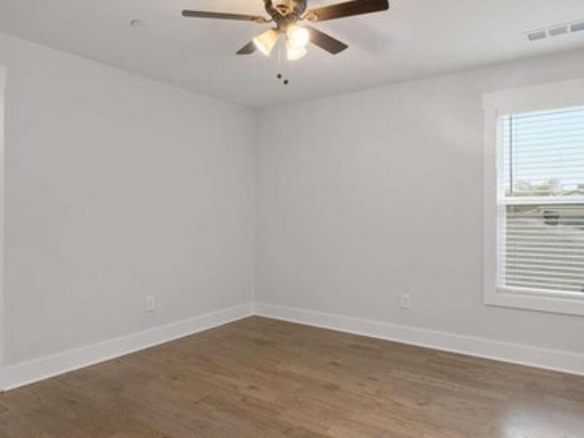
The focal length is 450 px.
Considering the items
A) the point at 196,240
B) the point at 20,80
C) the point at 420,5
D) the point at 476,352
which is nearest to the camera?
the point at 420,5

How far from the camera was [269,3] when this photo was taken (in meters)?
2.40

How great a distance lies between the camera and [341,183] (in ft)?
15.7

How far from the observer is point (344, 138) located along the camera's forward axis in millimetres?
4766

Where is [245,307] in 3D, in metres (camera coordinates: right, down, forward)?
(-0.56, 1.06, 5.38)

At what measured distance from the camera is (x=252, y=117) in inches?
214

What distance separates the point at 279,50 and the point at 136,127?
1.54 meters

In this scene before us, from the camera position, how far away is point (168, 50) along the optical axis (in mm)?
3459

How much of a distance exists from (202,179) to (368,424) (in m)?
3.00

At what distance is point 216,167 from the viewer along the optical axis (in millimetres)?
4965

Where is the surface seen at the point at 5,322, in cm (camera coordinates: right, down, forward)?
(-204, 73, 317)

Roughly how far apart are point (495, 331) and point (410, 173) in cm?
159

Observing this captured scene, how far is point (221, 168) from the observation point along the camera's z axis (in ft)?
16.5

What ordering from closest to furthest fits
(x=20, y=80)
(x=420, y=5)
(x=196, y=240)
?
(x=420, y=5)
(x=20, y=80)
(x=196, y=240)

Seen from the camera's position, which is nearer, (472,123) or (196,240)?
(472,123)

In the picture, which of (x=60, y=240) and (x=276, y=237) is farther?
(x=276, y=237)

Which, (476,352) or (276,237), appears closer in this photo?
(476,352)

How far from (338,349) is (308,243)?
1.30m

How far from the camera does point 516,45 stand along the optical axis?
3408 millimetres

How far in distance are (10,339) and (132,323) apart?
3.42 ft

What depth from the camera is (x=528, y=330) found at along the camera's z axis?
3.77 metres

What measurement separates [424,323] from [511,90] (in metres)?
2.21

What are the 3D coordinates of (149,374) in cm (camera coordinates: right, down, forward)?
(-111, 121, 349)
